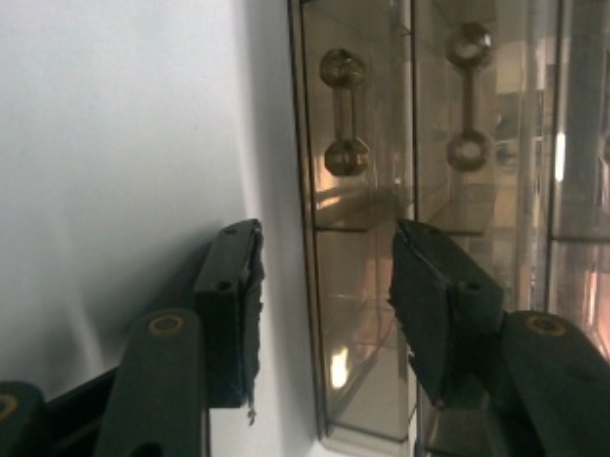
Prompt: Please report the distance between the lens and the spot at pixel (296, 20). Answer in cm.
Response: 12.9 cm

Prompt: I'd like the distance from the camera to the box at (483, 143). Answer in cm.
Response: 11.8 cm

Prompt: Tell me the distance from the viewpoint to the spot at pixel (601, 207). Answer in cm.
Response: 11.1 cm

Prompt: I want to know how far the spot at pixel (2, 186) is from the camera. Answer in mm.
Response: 60 mm

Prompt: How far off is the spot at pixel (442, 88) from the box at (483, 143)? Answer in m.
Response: 0.019 m

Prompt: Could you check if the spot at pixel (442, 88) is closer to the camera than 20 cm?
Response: yes

